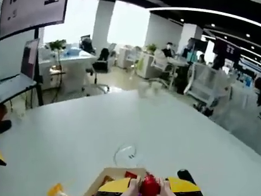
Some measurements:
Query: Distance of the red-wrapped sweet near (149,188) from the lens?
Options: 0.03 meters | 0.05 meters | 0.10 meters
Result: 0.10 meters
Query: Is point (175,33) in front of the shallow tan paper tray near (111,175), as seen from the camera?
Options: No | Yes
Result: No
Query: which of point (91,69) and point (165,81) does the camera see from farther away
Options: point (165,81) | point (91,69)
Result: point (165,81)
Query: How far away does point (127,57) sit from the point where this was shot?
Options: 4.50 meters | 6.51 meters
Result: 4.50 meters
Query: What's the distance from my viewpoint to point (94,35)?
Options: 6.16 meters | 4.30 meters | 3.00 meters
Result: 4.30 meters
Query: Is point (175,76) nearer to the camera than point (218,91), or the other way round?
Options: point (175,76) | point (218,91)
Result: point (218,91)
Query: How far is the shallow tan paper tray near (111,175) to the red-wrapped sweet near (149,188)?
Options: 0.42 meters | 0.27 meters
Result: 0.27 meters
